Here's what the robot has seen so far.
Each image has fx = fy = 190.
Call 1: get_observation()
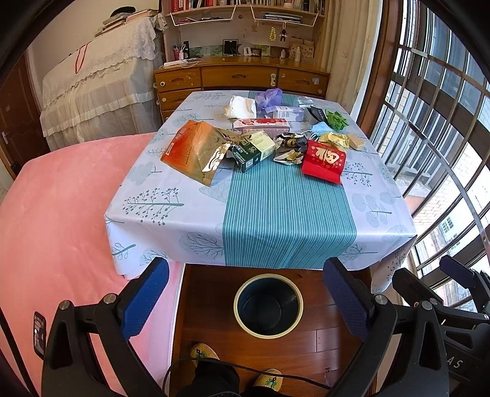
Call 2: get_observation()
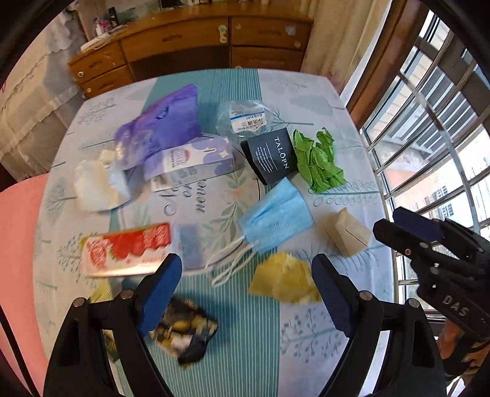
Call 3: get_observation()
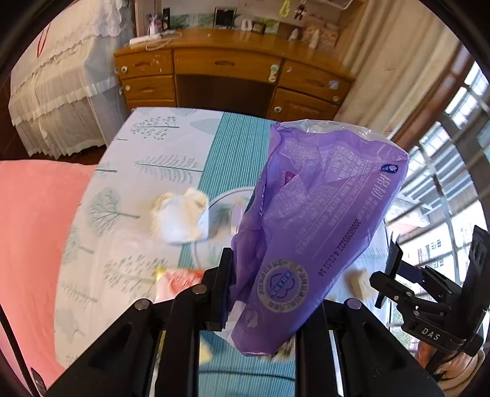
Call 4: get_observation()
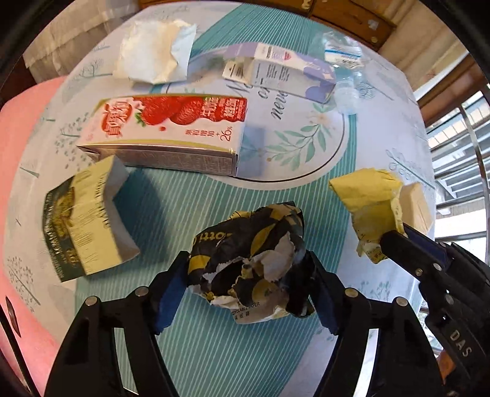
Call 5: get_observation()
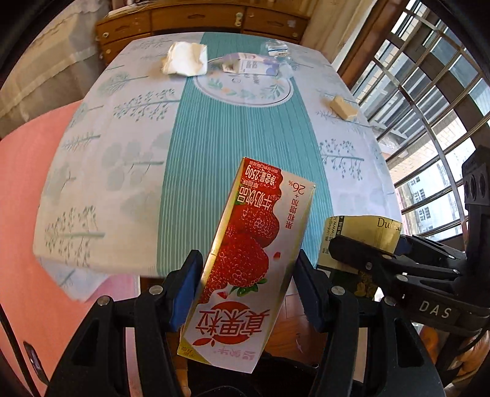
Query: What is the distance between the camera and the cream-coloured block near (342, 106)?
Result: 30.8cm
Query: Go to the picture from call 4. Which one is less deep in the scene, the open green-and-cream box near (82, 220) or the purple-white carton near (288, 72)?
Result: The open green-and-cream box
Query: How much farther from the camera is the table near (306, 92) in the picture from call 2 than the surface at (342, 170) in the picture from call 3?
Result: 24.4cm
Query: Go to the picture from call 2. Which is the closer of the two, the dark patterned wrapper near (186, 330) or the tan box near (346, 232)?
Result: The dark patterned wrapper
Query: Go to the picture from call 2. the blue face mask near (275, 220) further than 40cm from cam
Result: Nope
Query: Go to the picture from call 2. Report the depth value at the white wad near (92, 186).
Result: 18.4cm
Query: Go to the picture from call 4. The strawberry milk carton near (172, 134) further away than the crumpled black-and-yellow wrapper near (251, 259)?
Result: Yep
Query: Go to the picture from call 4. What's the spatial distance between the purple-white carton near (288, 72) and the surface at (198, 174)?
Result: 13.1cm
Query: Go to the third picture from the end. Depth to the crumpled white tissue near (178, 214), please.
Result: 24.0cm
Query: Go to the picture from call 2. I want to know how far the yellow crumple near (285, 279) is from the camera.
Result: 16.4cm
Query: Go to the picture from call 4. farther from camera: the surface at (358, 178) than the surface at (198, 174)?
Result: Nope
